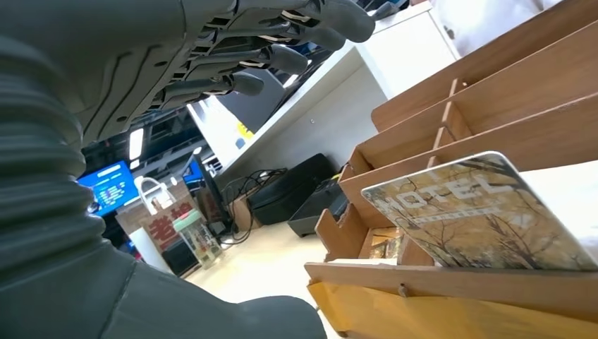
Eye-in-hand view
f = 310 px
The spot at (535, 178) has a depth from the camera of 139 millimetres.
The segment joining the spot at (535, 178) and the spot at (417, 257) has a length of 65 millimetres.
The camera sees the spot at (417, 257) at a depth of 147 millimetres.
